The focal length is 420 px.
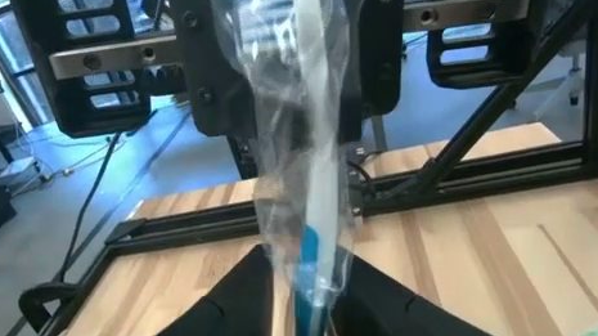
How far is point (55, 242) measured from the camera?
8.724 ft

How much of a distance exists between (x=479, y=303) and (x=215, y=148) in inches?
120.87

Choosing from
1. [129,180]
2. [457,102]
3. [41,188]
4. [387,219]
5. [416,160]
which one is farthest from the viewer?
[41,188]

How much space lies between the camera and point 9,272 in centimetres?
245.0

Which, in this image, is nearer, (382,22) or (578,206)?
(382,22)

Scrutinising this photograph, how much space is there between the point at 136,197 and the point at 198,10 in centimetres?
305.6

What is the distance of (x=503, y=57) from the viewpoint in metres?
0.17

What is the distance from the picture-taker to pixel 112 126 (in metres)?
0.16

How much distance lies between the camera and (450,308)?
1.411 feet

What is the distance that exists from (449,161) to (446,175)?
5.0 cm

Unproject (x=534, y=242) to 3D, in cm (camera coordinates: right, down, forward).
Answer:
(26.0, 8.4, 48.3)

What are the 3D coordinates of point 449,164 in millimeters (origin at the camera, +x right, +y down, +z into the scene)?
(194, -4, 562)

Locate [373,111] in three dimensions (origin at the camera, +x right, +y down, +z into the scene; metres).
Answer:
(0.025, -0.019, 0.148)

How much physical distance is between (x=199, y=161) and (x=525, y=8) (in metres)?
3.18

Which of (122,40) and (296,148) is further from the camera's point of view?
(122,40)

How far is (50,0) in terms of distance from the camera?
140 millimetres

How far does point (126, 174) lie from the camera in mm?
3387

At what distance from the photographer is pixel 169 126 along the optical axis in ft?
13.73

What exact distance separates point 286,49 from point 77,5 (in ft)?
0.36

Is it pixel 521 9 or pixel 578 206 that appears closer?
pixel 521 9

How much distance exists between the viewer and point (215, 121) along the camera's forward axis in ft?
0.46

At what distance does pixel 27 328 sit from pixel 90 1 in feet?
7.67

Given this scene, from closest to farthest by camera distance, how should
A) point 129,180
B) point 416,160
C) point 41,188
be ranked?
point 416,160
point 129,180
point 41,188
